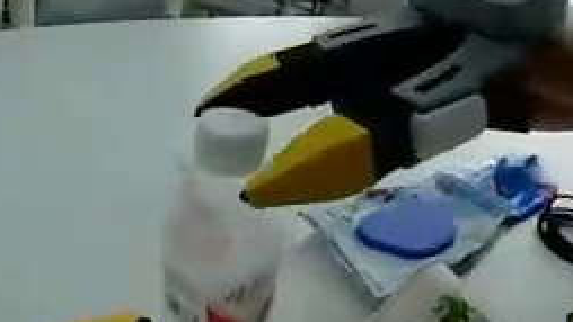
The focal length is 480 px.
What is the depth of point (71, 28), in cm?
80.6
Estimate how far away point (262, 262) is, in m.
0.213
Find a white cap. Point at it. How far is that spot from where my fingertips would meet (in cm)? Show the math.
Where the fingertips would meet: at (350, 295), depth ≈ 12.4 cm
White cap: at (233, 138), depth ≈ 19.1 cm
Forward = object depth - fingertip depth = 19.1 - 12.4 = 6.7 cm
Right of the fingertips ≈ -4.9 cm
Down from the fingertips ≈ -4.0 cm
Distance = √(forward² + right² + down²) = √(6.7² + (-4.9)² + (-4.0)²) = 9.2 cm
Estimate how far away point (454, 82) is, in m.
0.184
